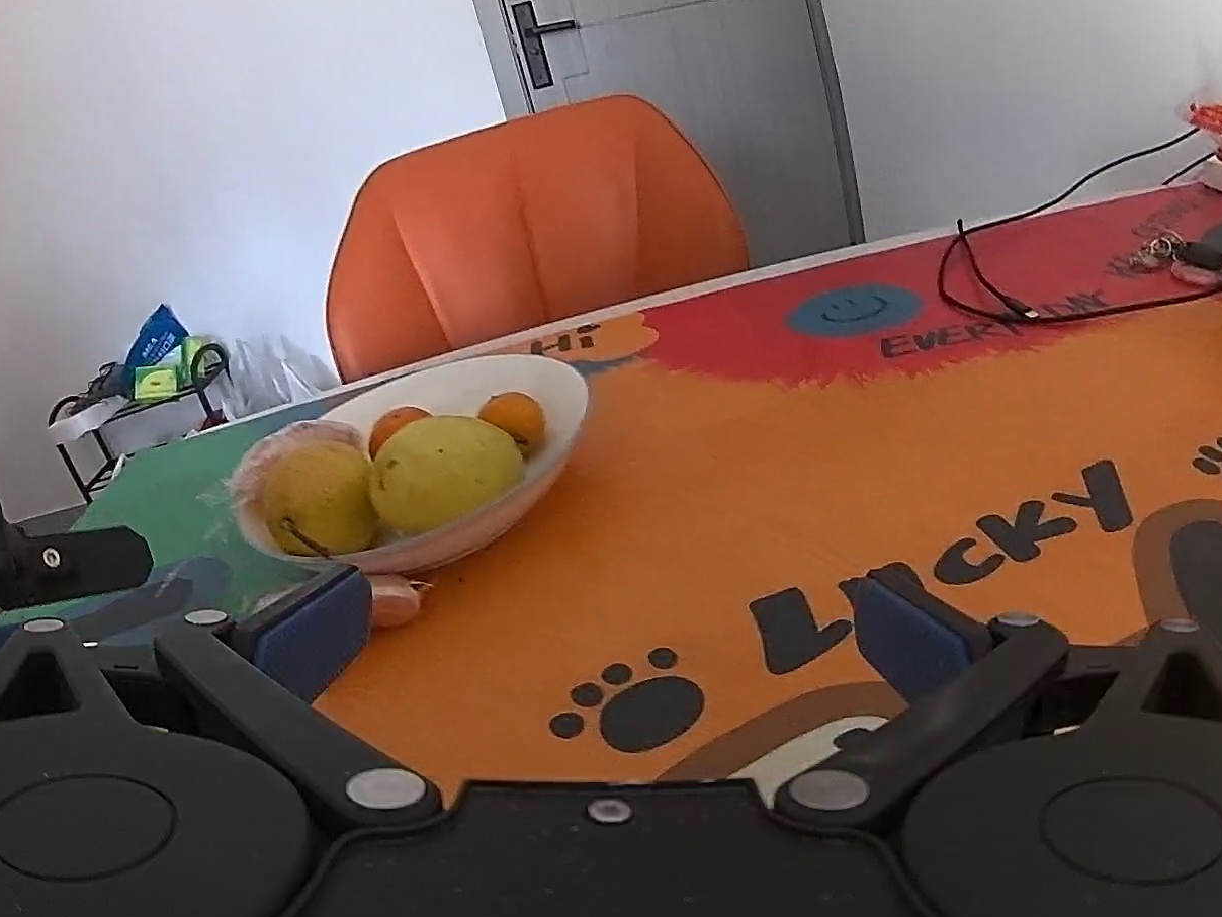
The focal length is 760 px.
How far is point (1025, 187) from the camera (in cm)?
112.1
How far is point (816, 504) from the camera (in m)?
0.322
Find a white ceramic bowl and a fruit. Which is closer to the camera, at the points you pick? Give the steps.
White ceramic bowl: pixel (455, 388), depth ≈ 46.9 cm
Fruit: pixel (438, 471), depth ≈ 31.6 cm
Depths: 31.6 < 46.9
Closer: fruit
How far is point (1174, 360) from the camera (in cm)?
33.3
